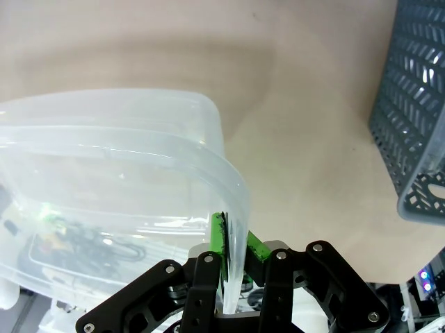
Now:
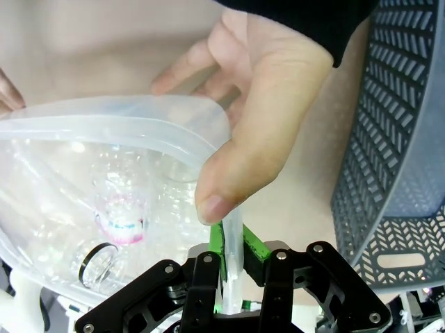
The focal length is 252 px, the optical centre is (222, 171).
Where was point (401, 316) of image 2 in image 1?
[402, 312]
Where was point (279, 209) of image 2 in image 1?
[310, 126]
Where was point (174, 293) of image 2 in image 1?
on the gripper
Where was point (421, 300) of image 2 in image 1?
[421, 299]
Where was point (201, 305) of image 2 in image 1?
on the gripper
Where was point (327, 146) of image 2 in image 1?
[368, 45]
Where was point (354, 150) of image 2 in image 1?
[399, 46]
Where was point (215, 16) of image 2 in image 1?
out of view
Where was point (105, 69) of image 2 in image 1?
out of view
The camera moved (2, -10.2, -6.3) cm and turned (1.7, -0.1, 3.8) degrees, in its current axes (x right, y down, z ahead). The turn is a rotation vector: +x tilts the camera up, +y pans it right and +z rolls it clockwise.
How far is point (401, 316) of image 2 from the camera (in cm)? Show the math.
Same point in image 1: (402, 312)
Lens distortion: too large to triangulate
Depth ≈ 113.6 cm
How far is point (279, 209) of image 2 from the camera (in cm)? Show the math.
Same point in image 1: (310, 126)
Lens distortion: too large to triangulate
Depth ≈ 33.4 cm
